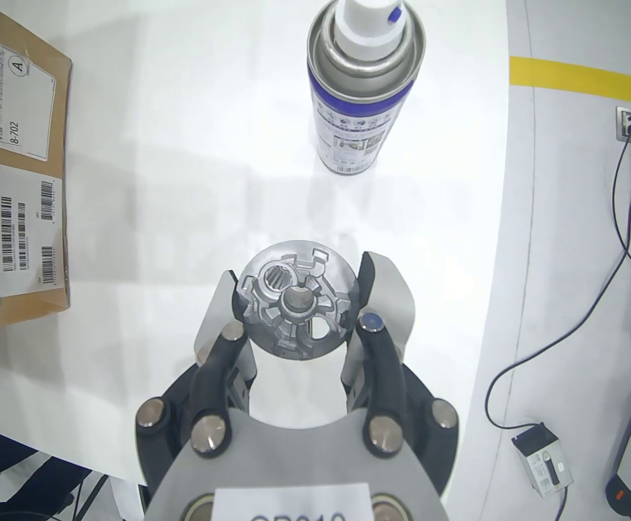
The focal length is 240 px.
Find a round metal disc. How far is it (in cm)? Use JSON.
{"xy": [297, 284], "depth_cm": 10.1}
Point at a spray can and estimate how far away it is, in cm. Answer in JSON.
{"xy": [365, 48], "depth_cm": 7.2}
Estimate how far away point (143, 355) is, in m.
0.21
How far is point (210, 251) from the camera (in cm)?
19.5
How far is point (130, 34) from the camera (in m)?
0.18
